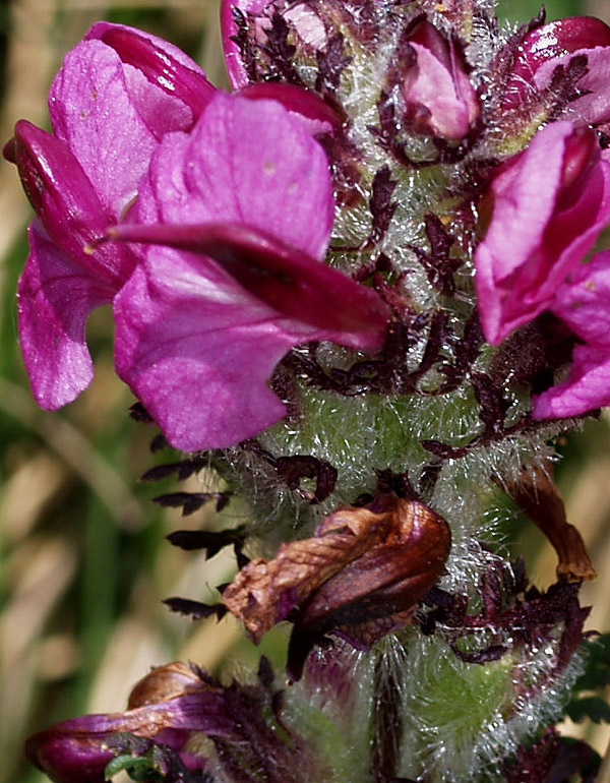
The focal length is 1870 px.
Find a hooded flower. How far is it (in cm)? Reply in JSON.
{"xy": [90, 188], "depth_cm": 7.2}
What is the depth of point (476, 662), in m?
0.077
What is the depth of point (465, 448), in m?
0.073
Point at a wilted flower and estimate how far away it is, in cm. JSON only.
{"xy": [345, 577], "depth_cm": 7.0}
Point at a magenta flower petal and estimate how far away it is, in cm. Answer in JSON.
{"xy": [234, 274], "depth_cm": 6.4}
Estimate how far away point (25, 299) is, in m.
0.075
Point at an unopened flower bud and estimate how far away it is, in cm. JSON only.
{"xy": [438, 86], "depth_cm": 7.0}
